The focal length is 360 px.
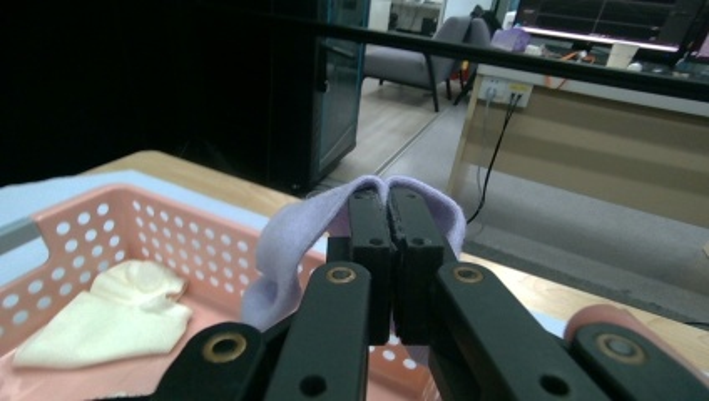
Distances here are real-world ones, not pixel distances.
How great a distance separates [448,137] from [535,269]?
1397 millimetres

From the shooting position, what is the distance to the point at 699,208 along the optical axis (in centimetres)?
123.4

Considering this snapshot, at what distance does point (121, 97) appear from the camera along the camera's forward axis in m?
1.25

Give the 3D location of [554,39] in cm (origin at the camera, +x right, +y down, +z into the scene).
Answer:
(84.9, -68.2, 152.7)

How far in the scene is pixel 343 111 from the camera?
189.5cm

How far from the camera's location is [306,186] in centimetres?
163.3

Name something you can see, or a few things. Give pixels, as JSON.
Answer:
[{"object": "sock", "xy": [288, 243]}]

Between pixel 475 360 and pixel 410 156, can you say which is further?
pixel 410 156

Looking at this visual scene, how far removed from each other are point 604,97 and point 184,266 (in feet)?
4.52

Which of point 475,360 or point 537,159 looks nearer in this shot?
point 475,360

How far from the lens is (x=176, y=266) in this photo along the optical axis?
11.92 inches

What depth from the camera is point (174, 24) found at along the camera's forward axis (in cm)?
129.7

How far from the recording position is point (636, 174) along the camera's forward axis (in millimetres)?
1261

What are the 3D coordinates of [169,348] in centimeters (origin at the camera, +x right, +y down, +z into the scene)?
(-13.0, 10.5, 25.4)

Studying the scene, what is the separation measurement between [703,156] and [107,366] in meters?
1.61

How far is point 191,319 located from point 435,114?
313.6 cm

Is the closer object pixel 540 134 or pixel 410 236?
pixel 410 236

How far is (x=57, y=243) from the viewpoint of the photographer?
0.851ft
